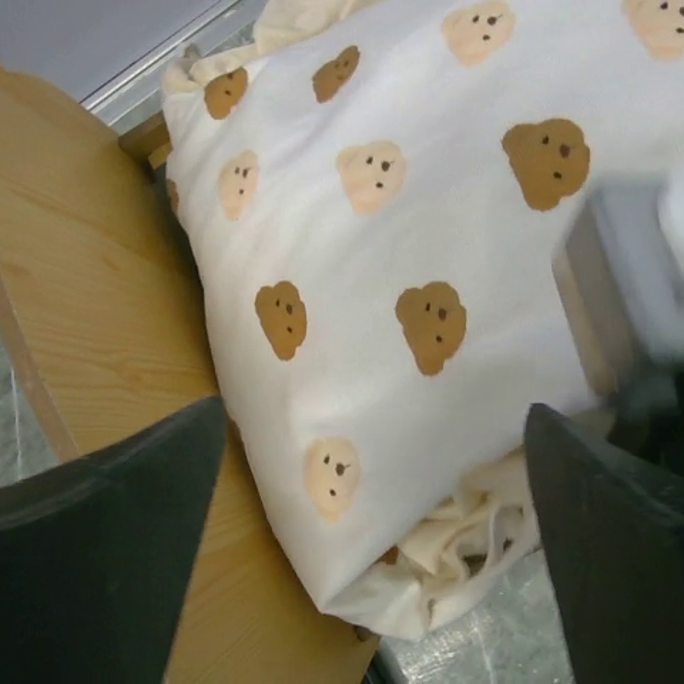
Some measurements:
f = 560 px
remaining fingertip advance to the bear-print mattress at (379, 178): 0.142 meters
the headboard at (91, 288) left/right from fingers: 0.135 meters to the left
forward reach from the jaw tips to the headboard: 0.099 meters
